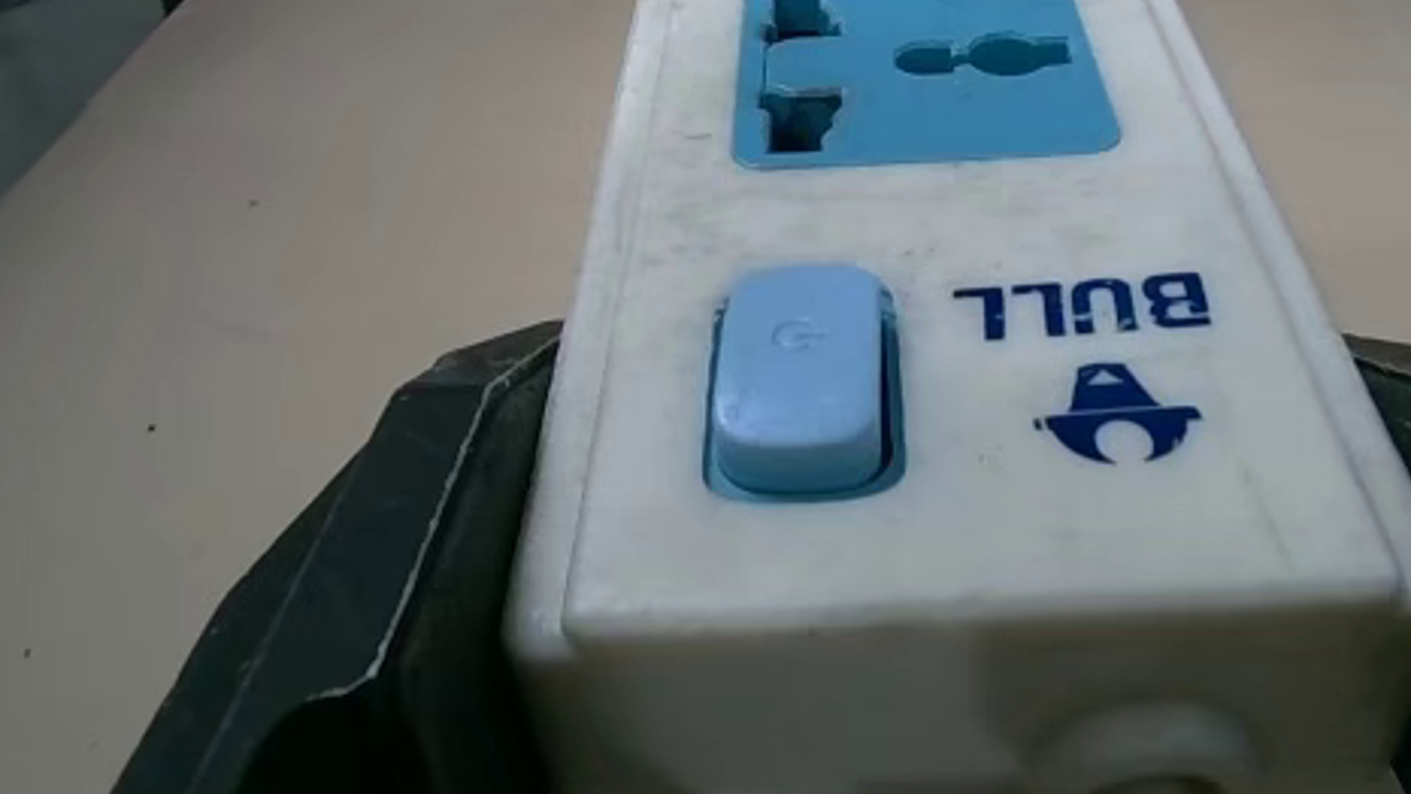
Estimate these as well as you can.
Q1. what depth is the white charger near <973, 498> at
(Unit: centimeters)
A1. 6.8cm.

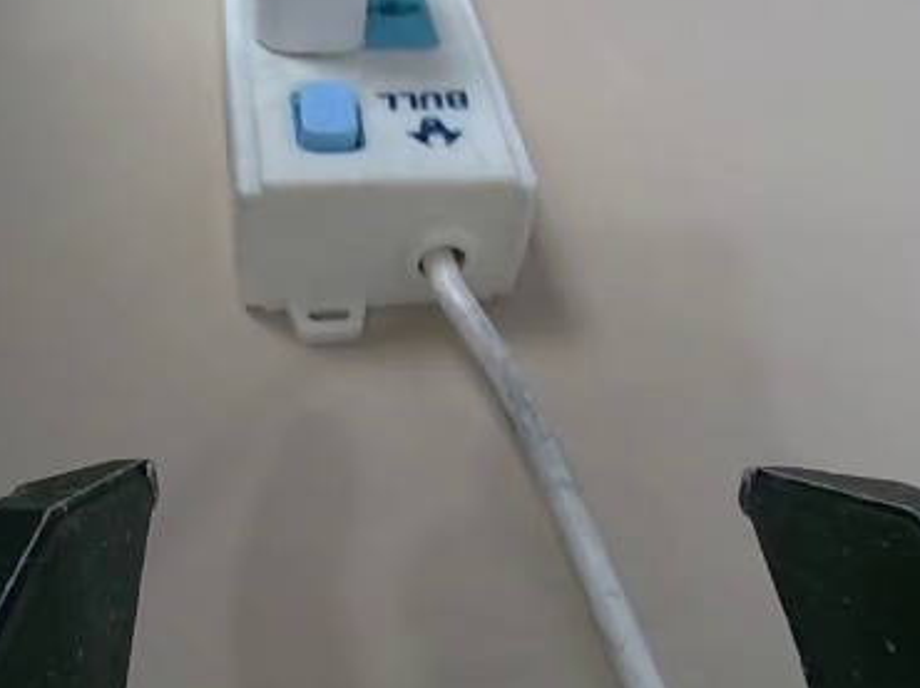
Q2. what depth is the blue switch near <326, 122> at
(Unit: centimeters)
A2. 18.2cm.

